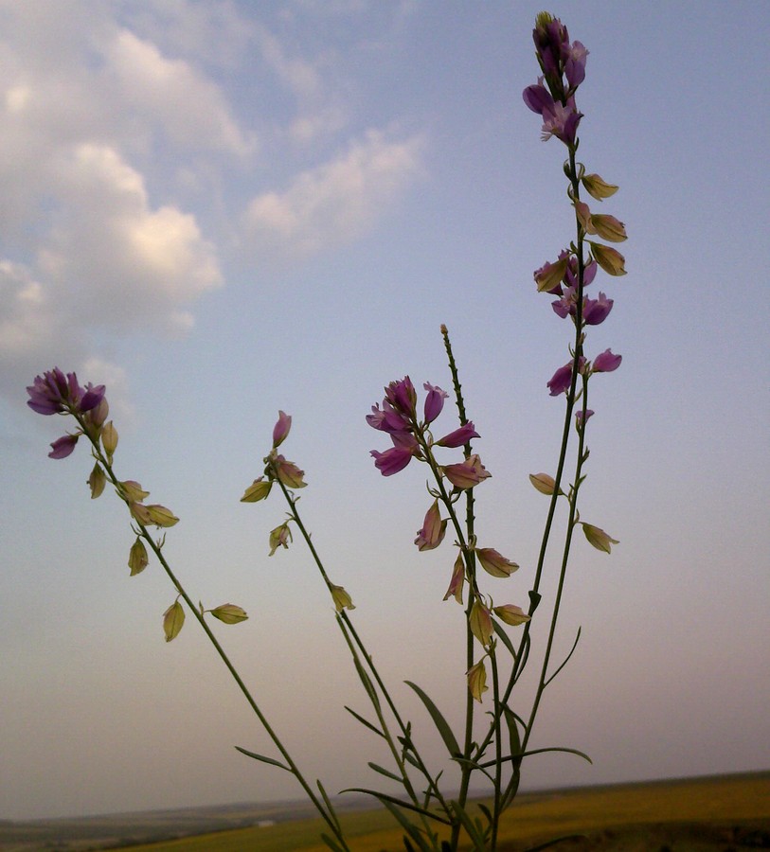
The flower raceme located at (419, 433): how wide? 3.2 cm
What's the depth of the flower cluster located at (588, 222) in this frame? 29.4 cm
Which is bigger, really: the narrow green leaf located at (397, 802) or the flower cluster located at (588, 222)? the flower cluster
At what distance from the camera does the narrow green leaf located at (397, 802) appear? 30.8 cm
